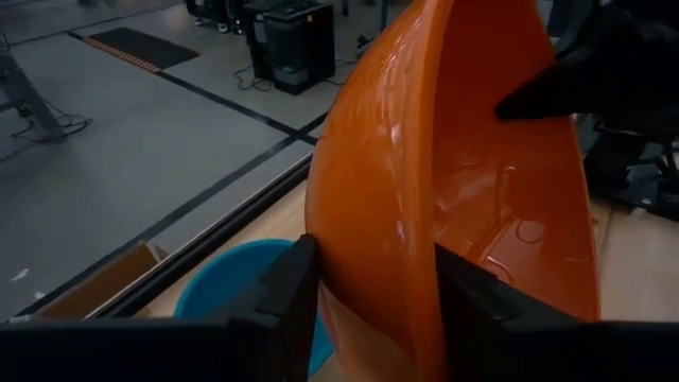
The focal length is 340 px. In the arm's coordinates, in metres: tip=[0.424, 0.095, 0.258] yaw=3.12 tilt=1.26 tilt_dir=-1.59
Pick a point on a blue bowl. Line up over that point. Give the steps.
Blue bowl: pixel (225, 276)
Going straight down, the gripper lands at: (373, 254)
Error right in the image: about -0.128 m
Error up in the image: about 0.146 m, after correcting for the viewing angle (in raw pixels, the point is below the landing spot)
Image right, in the arm's axes = (cos(yaw), sin(yaw)) = (cos(3.12), sin(3.12)) = (-1.000, 0.022)
Image up, in the arm's axes = (-sin(yaw), cos(yaw)) = (-0.022, -1.000)
Move = error right * image right + error up * image up = -0.128 * (-1.000, 0.022) + 0.146 * (-0.022, -1.000) = (0.125, -0.149) m
New position = tip + move = (0.424, 0.095) + (0.125, -0.149) = (0.549, -0.054) m
Length of the move = sqrt(0.125^2 + (-0.149)^2) = 0.194 m
Lined up before moving (within 0.02 m)? 0.194 >= 0.02, so no
